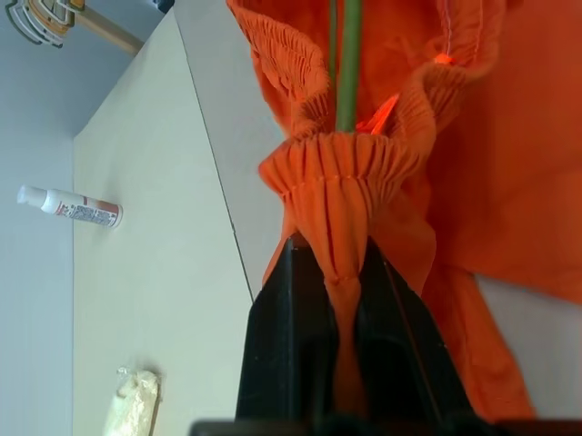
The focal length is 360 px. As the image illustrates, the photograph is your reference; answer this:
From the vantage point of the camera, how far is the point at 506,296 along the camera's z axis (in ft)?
0.696

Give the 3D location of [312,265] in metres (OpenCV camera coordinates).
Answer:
(0.004, 0.009, 0.068)

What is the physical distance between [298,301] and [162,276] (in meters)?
0.424

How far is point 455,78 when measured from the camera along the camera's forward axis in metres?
0.103

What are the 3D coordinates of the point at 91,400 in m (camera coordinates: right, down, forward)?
(-0.274, 0.250, 0.494)

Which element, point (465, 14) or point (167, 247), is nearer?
point (465, 14)

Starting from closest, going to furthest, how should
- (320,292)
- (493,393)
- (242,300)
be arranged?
1. (320,292)
2. (493,393)
3. (242,300)

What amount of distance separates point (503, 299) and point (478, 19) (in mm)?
163

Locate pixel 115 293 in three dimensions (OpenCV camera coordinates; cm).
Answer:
(-25.4, 10.7, 52.2)

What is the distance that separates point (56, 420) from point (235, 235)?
388mm

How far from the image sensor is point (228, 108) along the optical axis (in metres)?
0.447

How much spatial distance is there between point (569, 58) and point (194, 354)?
0.395 m

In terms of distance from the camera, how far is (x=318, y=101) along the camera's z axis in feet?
0.332

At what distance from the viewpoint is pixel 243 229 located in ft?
1.232

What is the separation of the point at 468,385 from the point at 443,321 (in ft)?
0.122

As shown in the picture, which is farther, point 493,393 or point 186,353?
point 186,353

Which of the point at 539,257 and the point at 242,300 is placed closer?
the point at 539,257

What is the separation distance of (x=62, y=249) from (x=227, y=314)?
442 mm

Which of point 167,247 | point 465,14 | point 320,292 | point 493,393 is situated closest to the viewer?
point 320,292

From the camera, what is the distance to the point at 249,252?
14.24 inches

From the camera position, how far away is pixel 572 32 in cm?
21.1

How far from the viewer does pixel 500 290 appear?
214mm

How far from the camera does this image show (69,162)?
753 mm
